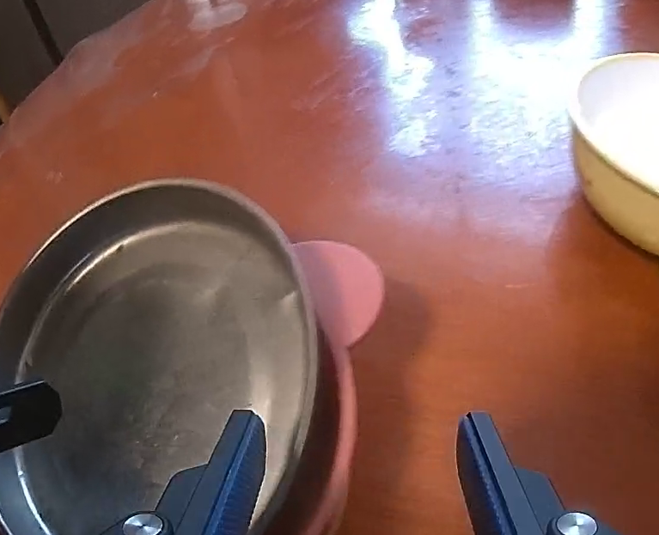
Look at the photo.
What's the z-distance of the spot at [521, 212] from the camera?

219 millimeters

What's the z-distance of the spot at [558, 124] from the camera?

254 millimeters

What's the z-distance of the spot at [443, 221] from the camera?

225 millimeters

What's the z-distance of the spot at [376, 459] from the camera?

164 millimeters

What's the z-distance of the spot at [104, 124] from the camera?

355 millimeters

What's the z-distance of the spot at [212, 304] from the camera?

171 millimeters

